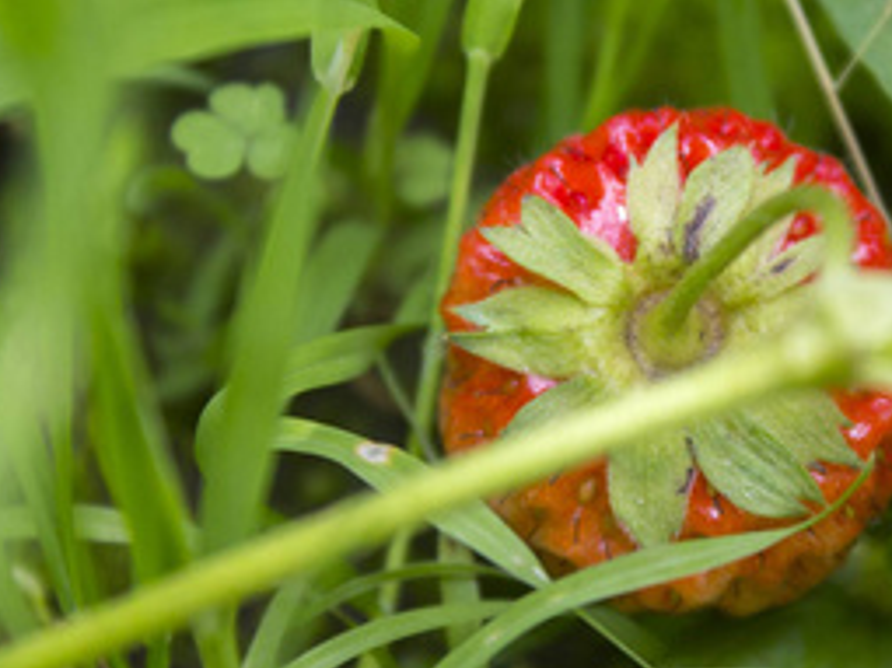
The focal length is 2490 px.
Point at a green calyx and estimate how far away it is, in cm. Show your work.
Pixel: (673, 327)
Edge pixels: (631, 169), (750, 512)
Size in the image = sqrt((750 - 631)**2 + (512 - 169)**2) = 363 px
True size ~ 2.1 cm
Distance from the camera = focal length * true size / size in the image = 2490 * 2.1 / 363 = 14.4 cm
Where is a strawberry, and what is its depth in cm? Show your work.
Pixel: (603, 344)
Edge pixels: (568, 141), (785, 599)
Size in the image = sqrt((785 - 568)**2 + (599 - 141)**2) = 507 px
True size ~ 2.9 cm
Distance from the camera = focal length * true size / size in the image = 2490 * 2.9 / 507 = 14.2 cm
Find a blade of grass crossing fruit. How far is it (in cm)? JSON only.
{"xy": [554, 606], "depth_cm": 13.6}
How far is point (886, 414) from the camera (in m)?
0.147
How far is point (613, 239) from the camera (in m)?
0.147
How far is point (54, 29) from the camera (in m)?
0.108
